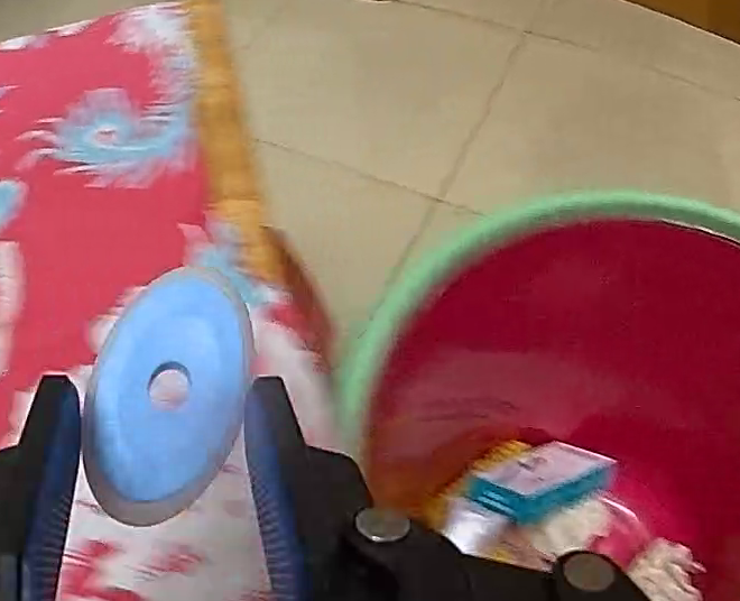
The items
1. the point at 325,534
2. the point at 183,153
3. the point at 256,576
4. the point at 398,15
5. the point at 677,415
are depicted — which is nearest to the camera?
the point at 325,534

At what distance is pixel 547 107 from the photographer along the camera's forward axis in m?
1.133

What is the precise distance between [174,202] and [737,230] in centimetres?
25.7

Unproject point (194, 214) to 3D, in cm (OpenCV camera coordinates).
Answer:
(-7.1, -3.5, 27.3)

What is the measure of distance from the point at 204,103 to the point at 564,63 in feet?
3.428

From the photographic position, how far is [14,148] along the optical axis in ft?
1.003

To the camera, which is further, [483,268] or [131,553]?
[483,268]

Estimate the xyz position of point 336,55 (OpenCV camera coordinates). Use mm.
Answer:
(-49, -453, 1236)

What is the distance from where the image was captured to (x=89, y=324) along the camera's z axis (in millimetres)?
243

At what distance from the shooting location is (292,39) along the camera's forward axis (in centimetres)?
127.1

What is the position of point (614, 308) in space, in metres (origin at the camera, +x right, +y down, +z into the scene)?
(0.129, 0.007, 0.345)

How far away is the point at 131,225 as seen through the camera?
0.272 metres

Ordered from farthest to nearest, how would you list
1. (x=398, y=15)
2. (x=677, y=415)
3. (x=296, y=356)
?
(x=398, y=15) → (x=677, y=415) → (x=296, y=356)

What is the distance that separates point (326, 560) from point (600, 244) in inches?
10.60

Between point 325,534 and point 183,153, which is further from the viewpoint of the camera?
point 183,153

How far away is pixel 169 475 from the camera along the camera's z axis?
0.387 ft

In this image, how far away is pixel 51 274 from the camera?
257mm

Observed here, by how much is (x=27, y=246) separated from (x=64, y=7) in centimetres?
145.1

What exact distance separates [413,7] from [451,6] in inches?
3.12

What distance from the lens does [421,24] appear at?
1.283 m

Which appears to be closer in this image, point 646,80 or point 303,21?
point 646,80

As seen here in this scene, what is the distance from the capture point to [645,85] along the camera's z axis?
3.798ft

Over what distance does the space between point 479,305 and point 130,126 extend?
18.7 cm
